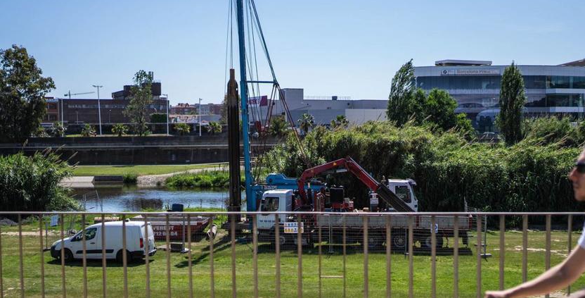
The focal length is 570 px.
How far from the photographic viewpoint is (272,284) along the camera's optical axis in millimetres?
9336

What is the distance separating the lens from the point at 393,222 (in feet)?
45.6

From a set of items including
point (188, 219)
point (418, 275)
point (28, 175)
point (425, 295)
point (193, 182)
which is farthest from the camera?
point (193, 182)

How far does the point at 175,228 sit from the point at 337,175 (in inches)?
418

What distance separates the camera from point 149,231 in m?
13.7

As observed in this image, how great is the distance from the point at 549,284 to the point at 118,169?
194 ft

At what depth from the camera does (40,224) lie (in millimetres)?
6058

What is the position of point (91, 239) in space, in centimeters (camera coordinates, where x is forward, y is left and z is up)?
(1394, 485, -219)

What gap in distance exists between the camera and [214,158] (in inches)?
2745

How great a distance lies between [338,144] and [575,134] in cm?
1728

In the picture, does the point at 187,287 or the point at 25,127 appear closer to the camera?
the point at 187,287

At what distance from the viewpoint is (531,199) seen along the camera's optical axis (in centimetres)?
2440

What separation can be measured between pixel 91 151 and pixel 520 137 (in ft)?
158

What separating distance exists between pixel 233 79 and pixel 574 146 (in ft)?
67.8

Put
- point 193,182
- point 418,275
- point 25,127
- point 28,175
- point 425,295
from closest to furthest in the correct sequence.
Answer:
1. point 425,295
2. point 418,275
3. point 28,175
4. point 193,182
5. point 25,127

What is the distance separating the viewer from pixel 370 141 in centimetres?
2622

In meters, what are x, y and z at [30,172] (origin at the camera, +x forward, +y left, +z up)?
(24.43, 11.09, -1.01)

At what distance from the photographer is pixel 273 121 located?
246 ft

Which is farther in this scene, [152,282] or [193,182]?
[193,182]

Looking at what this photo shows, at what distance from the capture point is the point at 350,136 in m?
27.0

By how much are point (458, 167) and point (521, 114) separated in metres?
22.9

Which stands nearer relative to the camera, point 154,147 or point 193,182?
point 193,182

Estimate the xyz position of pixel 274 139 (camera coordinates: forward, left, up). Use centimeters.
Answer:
(7176, 224, 114)
